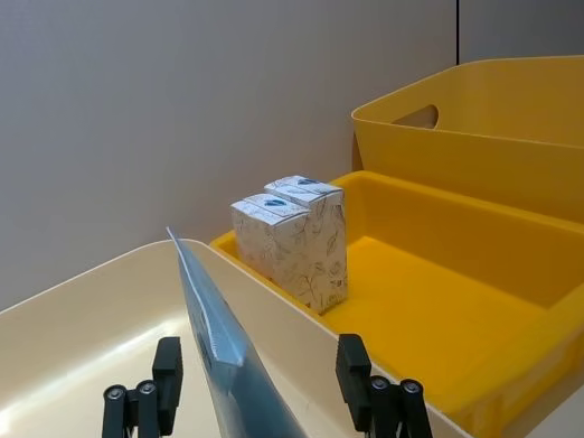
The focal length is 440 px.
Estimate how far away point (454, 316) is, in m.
0.333
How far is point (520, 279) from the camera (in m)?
0.319
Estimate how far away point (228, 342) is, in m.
0.123
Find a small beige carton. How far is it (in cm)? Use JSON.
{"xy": [327, 279], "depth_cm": 35.1}
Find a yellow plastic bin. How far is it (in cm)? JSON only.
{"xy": [478, 142], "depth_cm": 31.4}
